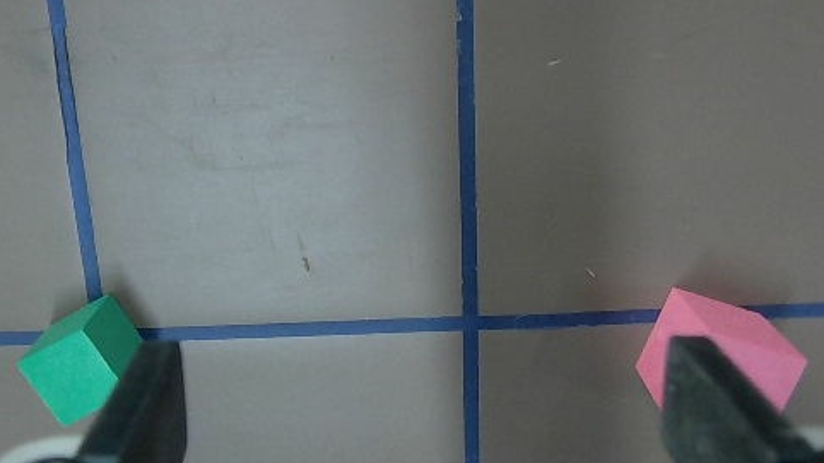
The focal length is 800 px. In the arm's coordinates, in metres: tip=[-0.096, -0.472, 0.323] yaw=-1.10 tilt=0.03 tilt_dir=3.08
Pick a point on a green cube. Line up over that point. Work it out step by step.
Green cube: at (76, 361)
Where the gripper would land: (405, 98)
Error right in the picture ~ -0.192 m
Error up in the picture ~ -0.142 m
Picture right, in the arm's axes = (cos(yaw), sin(yaw)) = (cos(-1.10), sin(-1.10)) = (0.454, -0.891)
Picture up, in the arm's axes = (-sin(yaw), cos(yaw)) = (0.891, 0.454)
Move = error right * picture right + error up * picture up = -0.192 * (0.454, -0.891) + (-0.142) * (0.891, 0.454) = (-0.214, 0.107) m
Goal = tip + move = (-0.096, -0.472) + (-0.214, 0.107) = (-0.310, -0.365) m
Length of the move = sqrt((-0.214)**2 + 0.107**2) = 0.239 m
Lined up before moving (within 0.02 m)? 0.239 >= 0.02, so no
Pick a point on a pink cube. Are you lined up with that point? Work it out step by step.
Pink cube: at (741, 332)
Where the gripper would land: (405, 98)
Error right in the picture ~ 0.190 m
Error up in the picture ~ -0.130 m
Picture right, in the arm's axes = (cos(yaw), sin(yaw)) = (cos(-1.10), sin(-1.10)) = (0.454, -0.891)
Picture up, in the arm's axes = (-sin(yaw), cos(yaw)) = (0.891, 0.454)
Move = error right * picture right + error up * picture up = 0.190 * (0.454, -0.891) + (-0.130) * (0.891, 0.454) = (-0.030, -0.228) m
Goal = tip + move = (-0.096, -0.472) + (-0.030, -0.228) = (-0.126, -0.700) m
Length of the move = sqrt((-0.030)**2 + (-0.228)**2) = 0.230 m
Lined up (within 0.02 m)? 0.230 >= 0.02, so no
